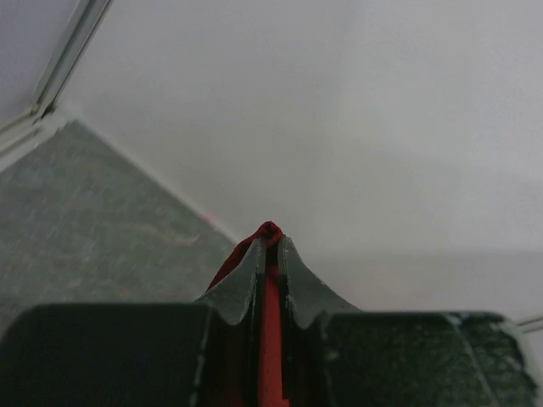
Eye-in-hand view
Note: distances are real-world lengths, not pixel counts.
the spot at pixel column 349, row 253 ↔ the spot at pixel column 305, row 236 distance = 4.8 inches
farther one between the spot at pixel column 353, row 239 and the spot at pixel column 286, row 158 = the spot at pixel column 353, row 239
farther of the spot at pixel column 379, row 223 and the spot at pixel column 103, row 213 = the spot at pixel column 379, row 223
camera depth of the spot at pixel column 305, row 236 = 31.7 inches
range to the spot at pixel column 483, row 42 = 20.0 inches
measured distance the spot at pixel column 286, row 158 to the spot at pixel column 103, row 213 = 14.4 inches
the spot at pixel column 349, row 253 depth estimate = 32.3 inches
